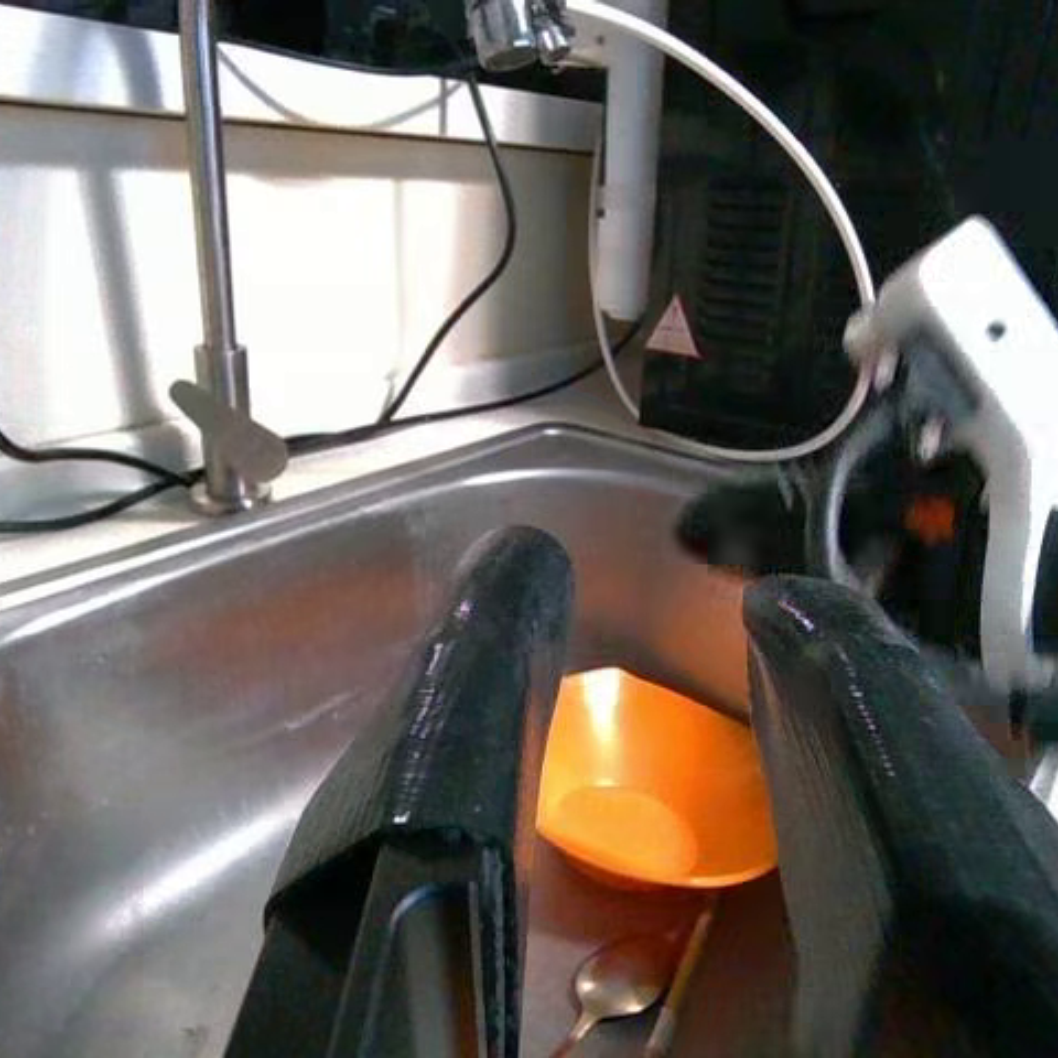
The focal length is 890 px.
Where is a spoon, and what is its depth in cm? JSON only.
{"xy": [622, 979], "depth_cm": 45.7}
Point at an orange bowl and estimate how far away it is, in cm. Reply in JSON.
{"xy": [651, 799], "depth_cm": 58.0}
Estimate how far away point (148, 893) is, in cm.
45.6
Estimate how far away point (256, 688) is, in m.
0.499
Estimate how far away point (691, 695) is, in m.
0.633
